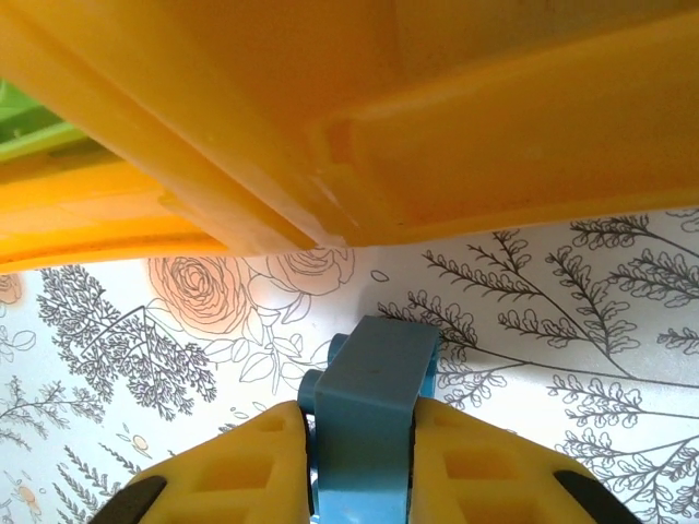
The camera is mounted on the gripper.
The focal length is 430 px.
Relative to the camera, point (205, 290) sits at a depth of 13.1 cm.
The distance separating point (446, 485) and the blue brick at (374, 377) is roughly 2.8 cm.
In this photo, of point (670, 317) and point (446, 485), the one closer to the camera is point (446, 485).
Judging by eye, the blue brick at (374, 377) is 8.6 cm from the camera.
The 3D distance between point (262, 198) and point (205, 290) comes to 8.4 cm.
